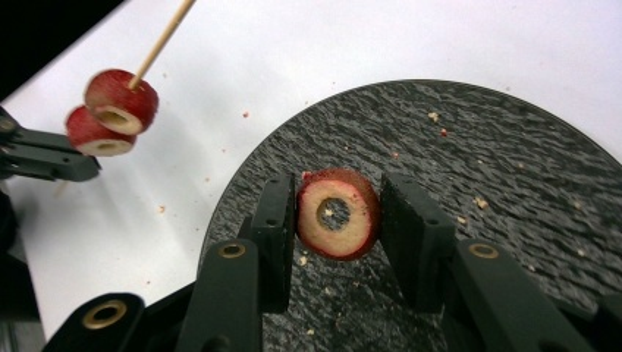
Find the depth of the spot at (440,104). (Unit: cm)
The depth is 17.2 cm.

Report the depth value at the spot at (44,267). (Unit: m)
The spot at (44,267) sits about 0.244 m away.

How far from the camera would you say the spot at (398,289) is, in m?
About 0.154 m.

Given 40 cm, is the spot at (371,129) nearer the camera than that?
yes

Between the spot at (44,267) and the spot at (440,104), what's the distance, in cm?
Just about 30.5 cm.

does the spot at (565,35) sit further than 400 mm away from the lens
no

